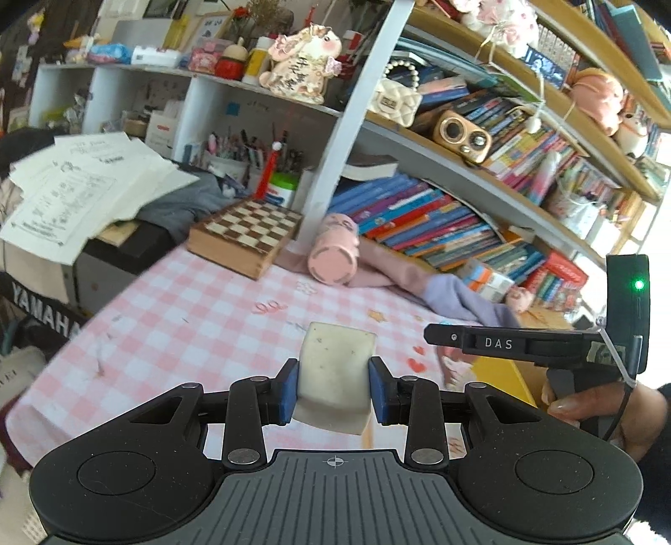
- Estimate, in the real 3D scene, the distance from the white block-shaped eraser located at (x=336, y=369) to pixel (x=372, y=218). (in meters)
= 0.674
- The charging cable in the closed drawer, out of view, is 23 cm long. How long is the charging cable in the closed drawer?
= 23 cm
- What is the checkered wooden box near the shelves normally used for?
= It is normally used for playing board games such as chess or checkers.
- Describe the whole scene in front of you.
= My two gripper jaws are holding a pale, block-shaped object above a table with a pink and white checked cloth. Behind it are tilted-looking shelves crowded with books, soft toys, pots of pens and ornaments, and a checkered wooden box sits on the table. On the right, a person's hand holds a black device marked DAS, and loose papers lie on the left.
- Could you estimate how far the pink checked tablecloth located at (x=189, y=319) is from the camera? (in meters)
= 0.383
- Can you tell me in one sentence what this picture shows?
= It shows a black gripper holding a whitish block over a pink checked tablecloth, in front of cluttered shelves of books and toys.
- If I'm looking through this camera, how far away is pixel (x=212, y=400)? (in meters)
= 0.088
